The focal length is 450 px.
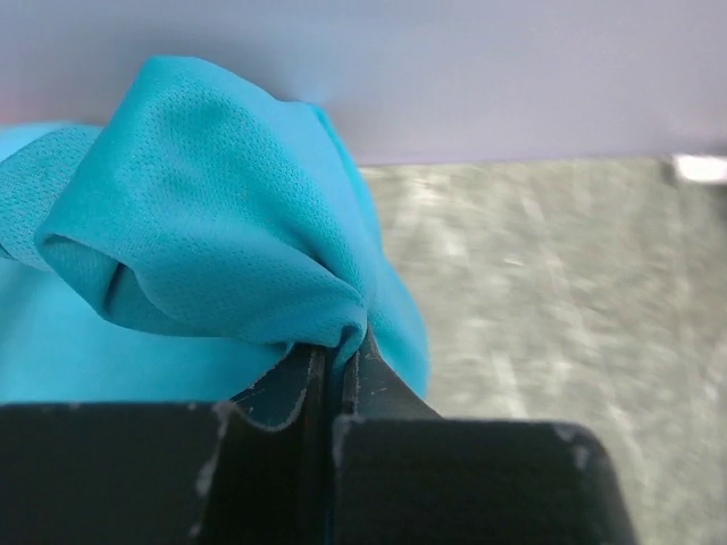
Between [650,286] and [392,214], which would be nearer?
[392,214]

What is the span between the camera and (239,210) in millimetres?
124

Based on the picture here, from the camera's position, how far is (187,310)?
0.380 ft

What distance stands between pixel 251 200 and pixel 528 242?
1.113 ft

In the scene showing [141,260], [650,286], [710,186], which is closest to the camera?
[141,260]

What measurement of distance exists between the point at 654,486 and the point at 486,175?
13.28 inches

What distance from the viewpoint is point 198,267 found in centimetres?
11.2

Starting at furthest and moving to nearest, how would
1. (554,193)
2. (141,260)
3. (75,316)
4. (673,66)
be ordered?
(554,193), (673,66), (75,316), (141,260)

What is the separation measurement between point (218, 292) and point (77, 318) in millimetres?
117

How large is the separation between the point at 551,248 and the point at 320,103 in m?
0.273

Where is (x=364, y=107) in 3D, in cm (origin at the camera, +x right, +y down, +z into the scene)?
(0.1, -10.1, 26.6)

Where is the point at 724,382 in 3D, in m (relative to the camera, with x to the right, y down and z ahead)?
(0.406, 0.120, 0.493)

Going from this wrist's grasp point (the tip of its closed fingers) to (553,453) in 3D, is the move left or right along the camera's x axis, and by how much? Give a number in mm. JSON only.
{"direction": "right", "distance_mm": 20}

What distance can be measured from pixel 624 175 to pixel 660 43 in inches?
9.70

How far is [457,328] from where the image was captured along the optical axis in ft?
1.183

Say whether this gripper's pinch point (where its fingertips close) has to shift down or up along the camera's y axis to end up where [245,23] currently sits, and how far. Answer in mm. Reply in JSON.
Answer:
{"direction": "up", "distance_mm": 120}

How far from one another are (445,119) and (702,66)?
18.5 cm

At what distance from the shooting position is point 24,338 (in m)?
0.188

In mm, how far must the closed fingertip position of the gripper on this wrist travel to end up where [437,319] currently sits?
217

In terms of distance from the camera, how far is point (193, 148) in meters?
0.126

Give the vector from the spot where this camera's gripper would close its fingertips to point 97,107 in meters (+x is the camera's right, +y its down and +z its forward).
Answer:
(-0.121, -0.099, 0.062)

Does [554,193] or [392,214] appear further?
[554,193]

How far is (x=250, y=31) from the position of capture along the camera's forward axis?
18.3 cm

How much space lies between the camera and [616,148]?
0.455 meters

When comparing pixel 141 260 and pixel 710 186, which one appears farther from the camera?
pixel 710 186

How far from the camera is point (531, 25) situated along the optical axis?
22.0cm

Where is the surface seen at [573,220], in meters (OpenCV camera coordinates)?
(0.210, -0.054, 0.439)
